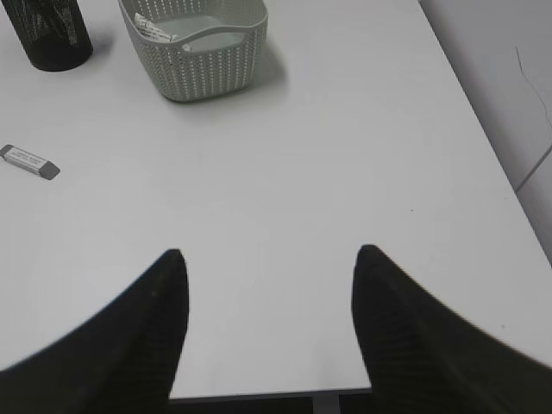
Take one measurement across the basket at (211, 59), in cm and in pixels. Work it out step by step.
Actual size: about 13.5 cm
Edge pixels: (136, 50), (261, 50)
Size in the image = 261 - 136 = 125 px
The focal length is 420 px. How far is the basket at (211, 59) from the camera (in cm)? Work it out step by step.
Distance from the camera = focal length * actual size / size in the image = 420 * 13.5 / 125 = 45.4 cm
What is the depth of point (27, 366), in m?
0.067
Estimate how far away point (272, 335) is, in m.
0.334
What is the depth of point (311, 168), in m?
0.441
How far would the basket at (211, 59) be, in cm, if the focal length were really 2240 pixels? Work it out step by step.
Distance from the camera = focal length * actual size / size in the image = 2240 * 13.5 / 125 = 241.9 cm
